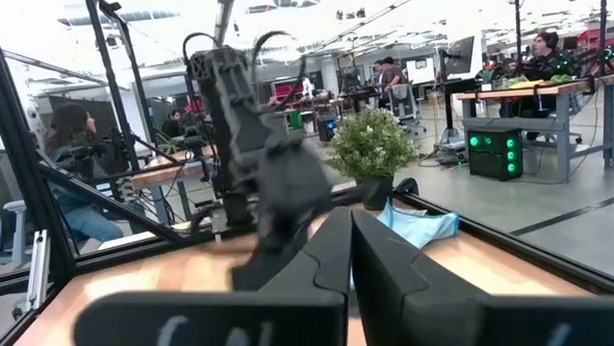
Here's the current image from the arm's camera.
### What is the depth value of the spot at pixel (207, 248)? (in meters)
Roughly 0.751 m.

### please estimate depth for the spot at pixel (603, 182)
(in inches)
Roughly 114.2 in.

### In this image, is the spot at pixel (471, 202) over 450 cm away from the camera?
No.

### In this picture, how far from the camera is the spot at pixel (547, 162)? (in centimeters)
Roughly 361.9 cm.

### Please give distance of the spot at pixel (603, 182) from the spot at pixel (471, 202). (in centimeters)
Roughly 113.5 cm.

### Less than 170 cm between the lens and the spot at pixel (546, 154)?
No.

